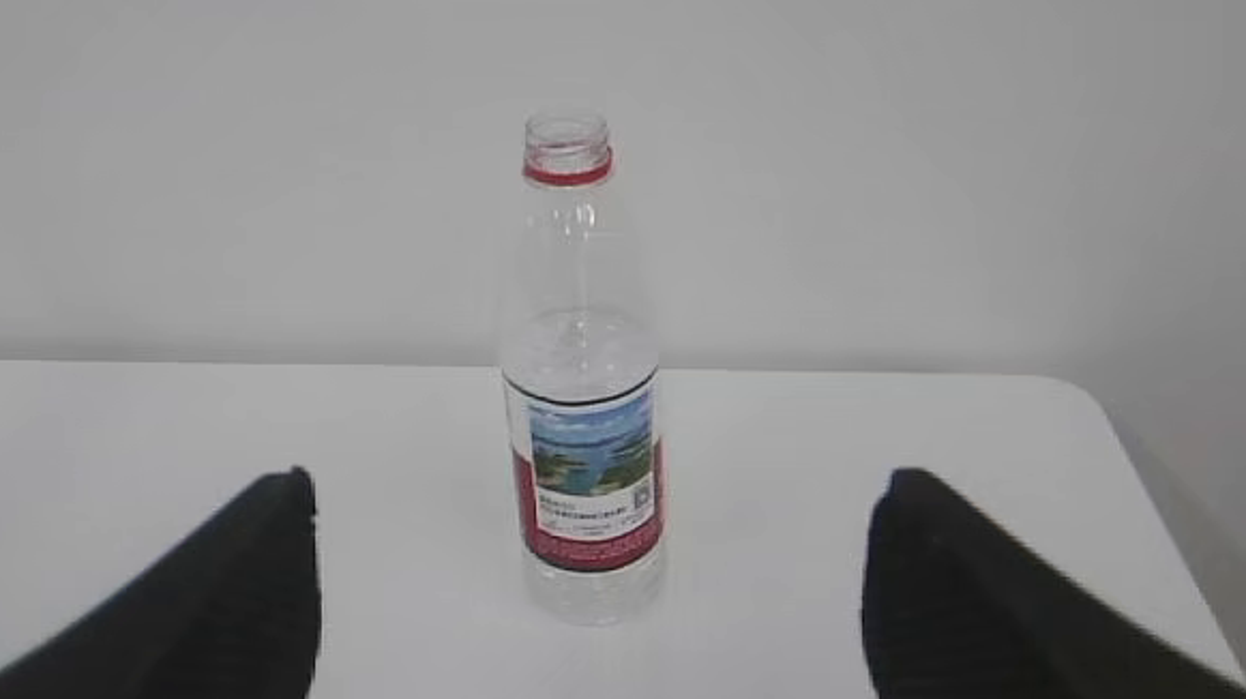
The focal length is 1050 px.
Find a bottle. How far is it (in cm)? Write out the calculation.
Pixel: (577, 350)
Edges: (503, 371), (657, 363)
Size in pixels = sqrt((657 - 503)**2 + (371 - 363)**2) = 154 px
True size ~ 5.8 cm
Distance from the camera = focal length * true size / size in pixels = 1050 * 5.8 / 154 = 39.5 cm
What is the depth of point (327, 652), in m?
0.446
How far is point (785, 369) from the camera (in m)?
0.617
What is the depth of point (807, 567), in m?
0.474
